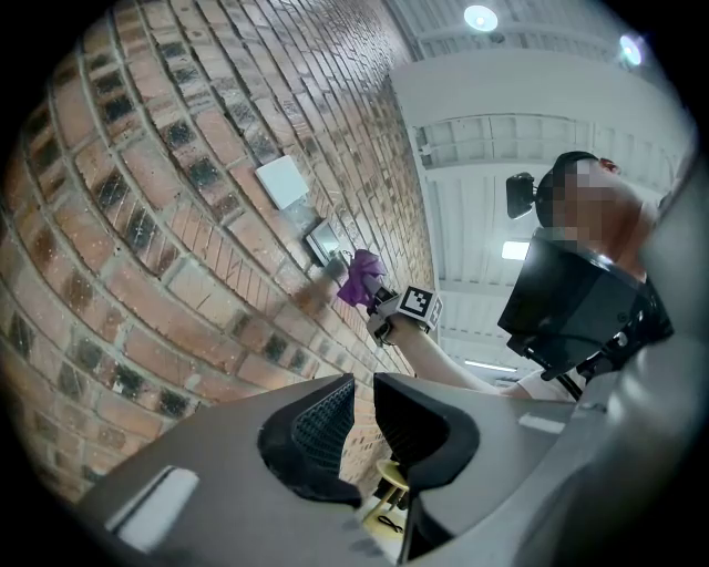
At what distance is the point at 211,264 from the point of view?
209mm

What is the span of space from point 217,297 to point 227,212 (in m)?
0.14

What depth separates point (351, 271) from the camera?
1.427 feet

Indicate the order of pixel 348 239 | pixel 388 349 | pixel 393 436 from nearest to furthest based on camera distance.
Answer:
pixel 393 436 → pixel 348 239 → pixel 388 349

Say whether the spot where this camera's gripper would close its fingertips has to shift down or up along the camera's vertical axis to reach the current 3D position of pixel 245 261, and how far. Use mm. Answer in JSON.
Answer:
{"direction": "up", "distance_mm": 91}

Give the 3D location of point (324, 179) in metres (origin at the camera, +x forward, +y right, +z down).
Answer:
(0.378, -0.082, -0.263)

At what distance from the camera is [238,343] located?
0.821 feet

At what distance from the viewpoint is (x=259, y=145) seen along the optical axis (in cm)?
23.6

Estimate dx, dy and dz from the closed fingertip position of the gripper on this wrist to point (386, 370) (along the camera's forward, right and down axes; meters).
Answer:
(0.695, 0.145, 0.397)

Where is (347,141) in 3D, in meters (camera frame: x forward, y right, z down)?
(0.425, -0.029, -0.443)

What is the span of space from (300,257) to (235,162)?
222 millimetres

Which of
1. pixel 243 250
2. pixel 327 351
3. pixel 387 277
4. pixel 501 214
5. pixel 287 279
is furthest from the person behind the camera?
pixel 501 214

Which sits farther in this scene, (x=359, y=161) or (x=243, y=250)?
(x=359, y=161)

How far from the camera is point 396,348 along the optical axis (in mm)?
892

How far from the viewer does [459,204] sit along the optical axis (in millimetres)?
1343

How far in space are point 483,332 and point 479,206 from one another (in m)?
2.26

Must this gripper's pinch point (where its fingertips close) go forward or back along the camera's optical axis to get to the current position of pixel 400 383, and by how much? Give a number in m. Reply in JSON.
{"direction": "back", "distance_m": 0.026}

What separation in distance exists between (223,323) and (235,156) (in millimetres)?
285

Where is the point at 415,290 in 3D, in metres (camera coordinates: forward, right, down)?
(0.320, 0.117, 0.014)

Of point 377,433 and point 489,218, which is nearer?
point 377,433

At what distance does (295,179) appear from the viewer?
30.7cm

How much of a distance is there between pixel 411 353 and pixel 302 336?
9.53 inches

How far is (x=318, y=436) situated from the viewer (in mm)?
66

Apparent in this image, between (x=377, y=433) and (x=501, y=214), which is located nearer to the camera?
(x=377, y=433)

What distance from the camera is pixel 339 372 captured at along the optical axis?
1.608 feet

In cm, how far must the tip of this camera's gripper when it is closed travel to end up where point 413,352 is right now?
24.2

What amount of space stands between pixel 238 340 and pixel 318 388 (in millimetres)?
253
